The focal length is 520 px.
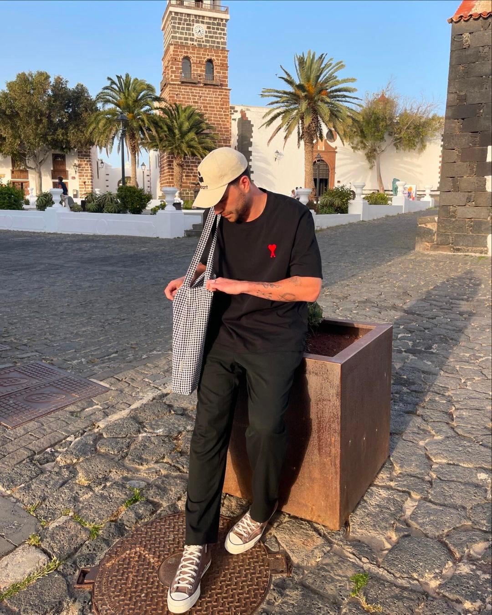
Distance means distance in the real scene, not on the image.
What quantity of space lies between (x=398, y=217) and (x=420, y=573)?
85.5ft

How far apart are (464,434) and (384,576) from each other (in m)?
1.61

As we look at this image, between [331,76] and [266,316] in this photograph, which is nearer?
[266,316]

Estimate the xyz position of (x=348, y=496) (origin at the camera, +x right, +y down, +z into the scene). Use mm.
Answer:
(510, 937, 2604)

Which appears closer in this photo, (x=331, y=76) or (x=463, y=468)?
(x=463, y=468)

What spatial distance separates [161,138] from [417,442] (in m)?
30.8

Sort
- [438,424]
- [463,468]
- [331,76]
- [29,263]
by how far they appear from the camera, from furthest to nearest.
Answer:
[331,76] > [29,263] > [438,424] > [463,468]

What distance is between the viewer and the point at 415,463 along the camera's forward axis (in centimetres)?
318

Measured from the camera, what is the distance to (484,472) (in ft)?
10.1

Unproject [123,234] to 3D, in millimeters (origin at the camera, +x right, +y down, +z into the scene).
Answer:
(-4301, -2571, 18453)

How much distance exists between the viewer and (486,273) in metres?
10.6

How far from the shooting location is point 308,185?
30.1 m

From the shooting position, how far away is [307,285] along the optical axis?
2.23 meters

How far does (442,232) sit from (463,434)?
1110 centimetres

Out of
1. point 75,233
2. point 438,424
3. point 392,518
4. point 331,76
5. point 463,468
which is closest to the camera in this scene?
point 392,518

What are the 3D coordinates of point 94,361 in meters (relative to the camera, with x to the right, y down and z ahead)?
(-1.43, 0.51, 4.94)

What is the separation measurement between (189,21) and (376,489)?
39274mm

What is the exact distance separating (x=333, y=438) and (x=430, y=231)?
496 inches

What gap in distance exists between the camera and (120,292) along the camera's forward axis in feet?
27.4

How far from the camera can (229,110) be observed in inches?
1471

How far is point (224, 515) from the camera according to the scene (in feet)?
8.78

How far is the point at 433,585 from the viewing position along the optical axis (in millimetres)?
2189

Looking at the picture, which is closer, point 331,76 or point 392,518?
point 392,518
